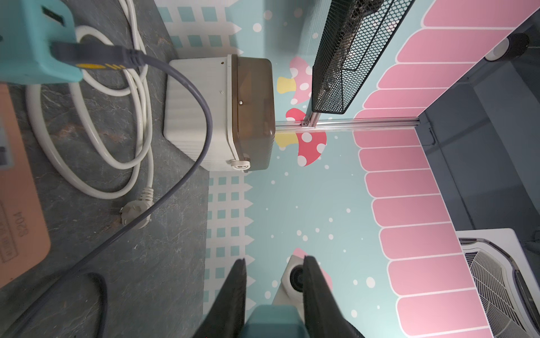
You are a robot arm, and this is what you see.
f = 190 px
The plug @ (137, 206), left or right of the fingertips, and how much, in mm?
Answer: Probably 173 mm to the left.
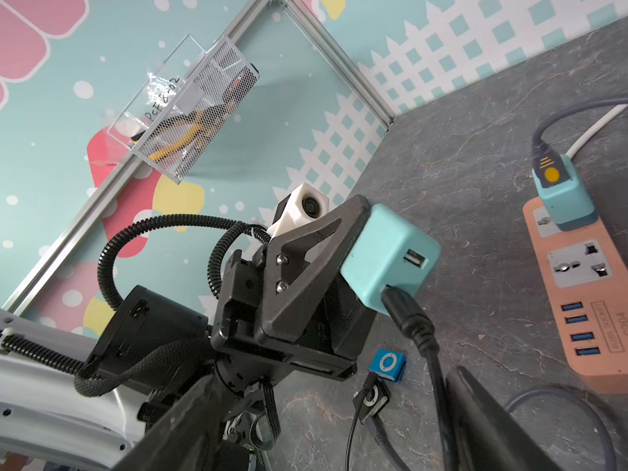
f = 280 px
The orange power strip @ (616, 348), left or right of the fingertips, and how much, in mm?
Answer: Probably 182 mm to the right.
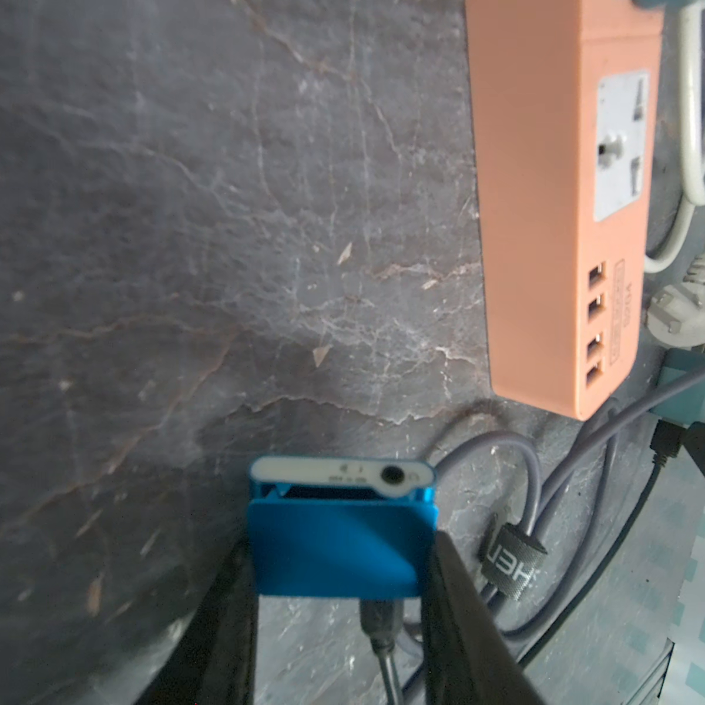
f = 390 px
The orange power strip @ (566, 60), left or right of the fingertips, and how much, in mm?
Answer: Probably 56 mm to the right.
